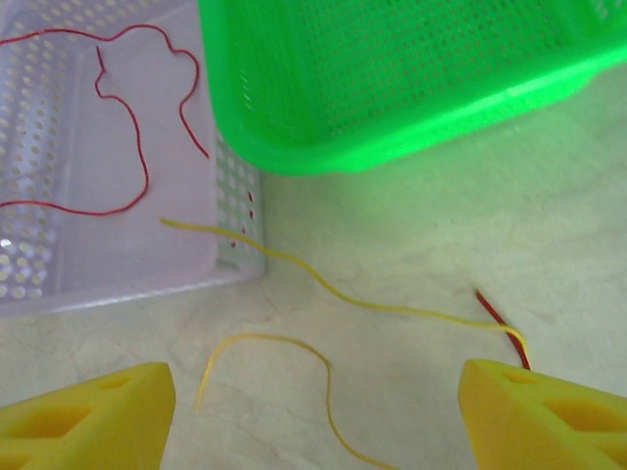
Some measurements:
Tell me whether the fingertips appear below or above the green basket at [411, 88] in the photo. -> below
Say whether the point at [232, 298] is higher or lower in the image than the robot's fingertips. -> higher
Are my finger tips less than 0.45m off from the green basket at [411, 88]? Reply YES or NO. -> YES
